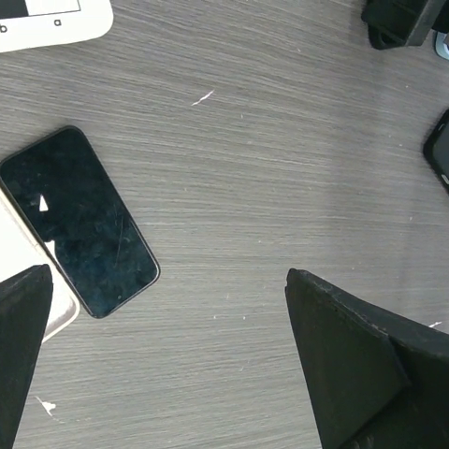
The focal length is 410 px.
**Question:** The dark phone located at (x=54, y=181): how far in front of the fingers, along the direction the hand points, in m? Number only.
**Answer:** 0.140

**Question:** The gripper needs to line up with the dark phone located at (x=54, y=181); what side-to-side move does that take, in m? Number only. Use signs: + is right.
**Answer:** -0.087

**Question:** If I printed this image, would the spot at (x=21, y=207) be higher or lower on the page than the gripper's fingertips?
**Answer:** higher

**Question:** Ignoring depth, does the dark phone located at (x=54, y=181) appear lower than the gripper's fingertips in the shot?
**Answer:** no

